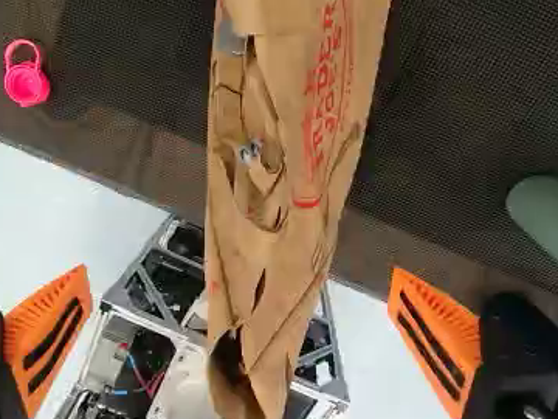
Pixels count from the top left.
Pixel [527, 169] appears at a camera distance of 20 in.
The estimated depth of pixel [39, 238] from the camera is 51 in.
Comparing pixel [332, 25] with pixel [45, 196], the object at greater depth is pixel [45, 196].
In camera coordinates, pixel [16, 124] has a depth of 20 in.
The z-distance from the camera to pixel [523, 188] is 20 in.
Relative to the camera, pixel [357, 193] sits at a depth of 21 in.
